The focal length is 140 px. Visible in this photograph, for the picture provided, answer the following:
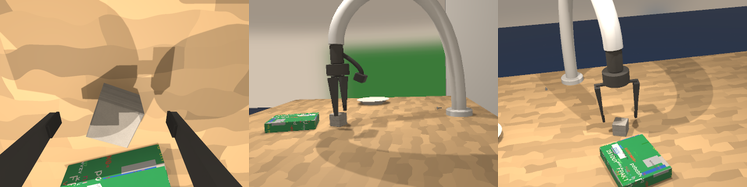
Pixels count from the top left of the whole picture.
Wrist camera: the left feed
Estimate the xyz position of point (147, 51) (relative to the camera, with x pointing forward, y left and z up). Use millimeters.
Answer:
(135, -22, 39)

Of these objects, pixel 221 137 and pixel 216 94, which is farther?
pixel 221 137

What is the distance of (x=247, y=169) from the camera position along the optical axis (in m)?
0.205

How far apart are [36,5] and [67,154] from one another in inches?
6.54

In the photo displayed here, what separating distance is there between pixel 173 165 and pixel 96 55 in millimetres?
176

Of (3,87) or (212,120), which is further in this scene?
(212,120)

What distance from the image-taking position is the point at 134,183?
0.549 ft

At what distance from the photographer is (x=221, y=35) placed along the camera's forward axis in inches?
5.12

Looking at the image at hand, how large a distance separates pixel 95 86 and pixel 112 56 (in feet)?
0.117

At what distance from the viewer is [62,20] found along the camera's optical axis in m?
0.123

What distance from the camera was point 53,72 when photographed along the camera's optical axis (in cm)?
14.2

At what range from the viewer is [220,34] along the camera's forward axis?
0.426 feet

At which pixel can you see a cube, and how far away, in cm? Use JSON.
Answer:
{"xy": [116, 116], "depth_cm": 11.8}

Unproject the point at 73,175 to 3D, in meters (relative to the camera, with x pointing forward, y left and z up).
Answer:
(0.177, 0.062, -0.100)

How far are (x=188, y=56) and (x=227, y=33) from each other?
0.037m

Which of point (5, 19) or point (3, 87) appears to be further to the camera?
point (3, 87)

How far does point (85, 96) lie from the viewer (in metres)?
0.153

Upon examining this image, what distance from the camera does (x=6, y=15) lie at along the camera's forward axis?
121mm
